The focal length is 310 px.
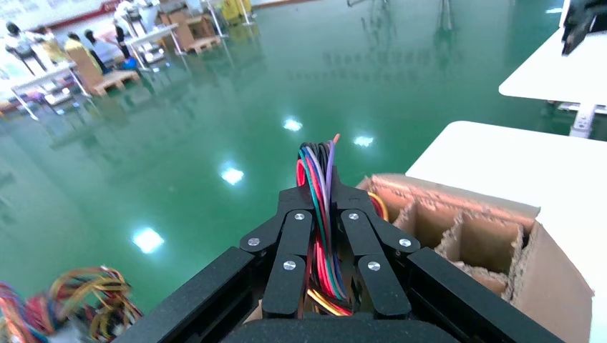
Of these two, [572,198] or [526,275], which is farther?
[572,198]

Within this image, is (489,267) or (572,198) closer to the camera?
(489,267)

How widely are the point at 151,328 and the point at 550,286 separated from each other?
17.80 inches

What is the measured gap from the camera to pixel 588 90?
3.174 ft

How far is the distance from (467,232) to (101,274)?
1.824ft

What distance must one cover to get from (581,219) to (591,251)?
8.8 cm

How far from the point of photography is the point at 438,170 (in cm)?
88.0

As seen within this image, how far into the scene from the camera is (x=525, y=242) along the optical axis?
1.335 ft

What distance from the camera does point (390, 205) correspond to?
547mm

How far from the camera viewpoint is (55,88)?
17.552 ft

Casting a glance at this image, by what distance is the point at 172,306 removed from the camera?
81 mm

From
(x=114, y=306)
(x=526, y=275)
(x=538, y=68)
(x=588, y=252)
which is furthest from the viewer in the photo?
(x=538, y=68)

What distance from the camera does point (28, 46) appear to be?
5.156 m

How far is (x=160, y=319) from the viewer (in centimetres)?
7.7

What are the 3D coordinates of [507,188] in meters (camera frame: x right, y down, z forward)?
(0.508, 0.033, 0.772)

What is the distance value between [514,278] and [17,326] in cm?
54.7

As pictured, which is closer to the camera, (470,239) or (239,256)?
(239,256)

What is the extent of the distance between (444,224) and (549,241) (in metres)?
0.132

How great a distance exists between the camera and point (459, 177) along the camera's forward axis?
0.839 meters

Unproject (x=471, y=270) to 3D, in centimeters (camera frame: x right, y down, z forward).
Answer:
(21.2, 12.1, 39.1)

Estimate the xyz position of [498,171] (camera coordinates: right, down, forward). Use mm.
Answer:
(517, -11, 821)

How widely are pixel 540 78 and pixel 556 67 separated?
0.089m

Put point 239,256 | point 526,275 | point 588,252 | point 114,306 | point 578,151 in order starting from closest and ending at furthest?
point 239,256 → point 526,275 → point 114,306 → point 588,252 → point 578,151
